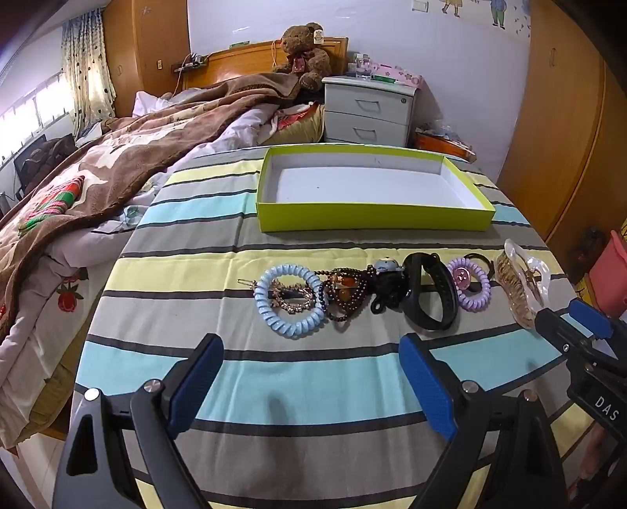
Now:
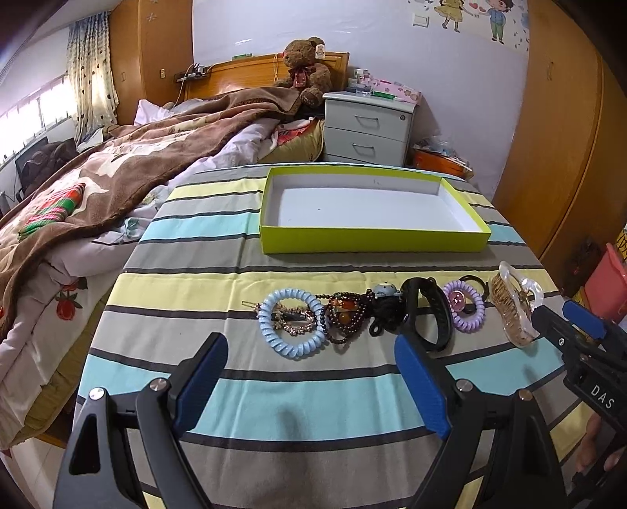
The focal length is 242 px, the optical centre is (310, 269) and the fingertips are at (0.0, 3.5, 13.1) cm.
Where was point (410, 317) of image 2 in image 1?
[413, 294]
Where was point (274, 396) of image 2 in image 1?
[271, 377]
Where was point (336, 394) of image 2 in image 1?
[336, 374]
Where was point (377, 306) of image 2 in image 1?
[379, 282]
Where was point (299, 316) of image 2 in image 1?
[297, 293]
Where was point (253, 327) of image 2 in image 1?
[250, 306]
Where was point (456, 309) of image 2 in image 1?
[461, 287]
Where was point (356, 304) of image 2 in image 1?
[356, 280]
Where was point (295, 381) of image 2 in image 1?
[293, 361]
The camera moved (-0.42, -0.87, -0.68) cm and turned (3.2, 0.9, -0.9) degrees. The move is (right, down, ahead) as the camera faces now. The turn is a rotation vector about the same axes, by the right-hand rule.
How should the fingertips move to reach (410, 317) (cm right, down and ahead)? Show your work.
Match in image 1: (413, 294)
Lens distortion: too large to triangulate
Depth ≈ 16.2 cm
Right of the camera ≈ 7.3 cm
Down from the camera ≈ 3.5 cm
Offset = (right, down, depth) − fingertips = (7.3, 3.5, 16.2) − (0.0, 3.5, 13.1) = (7.3, 0.0, 3.1) cm
If I closed now, would that point be between the fingertips? no
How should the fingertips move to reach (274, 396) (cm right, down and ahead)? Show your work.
Match in image 1: (271, 377)
Lens distortion: too large to triangulate
Depth ≈ 14.7 cm
Right of the camera ≈ -2.4 cm
Down from the camera ≈ 8.6 cm
Offset = (right, down, depth) − fingertips = (-2.4, 8.6, 14.7) − (0.0, 3.5, 13.1) = (-2.4, 5.1, 1.6) cm
If I closed now, would that point be between the fingertips? no
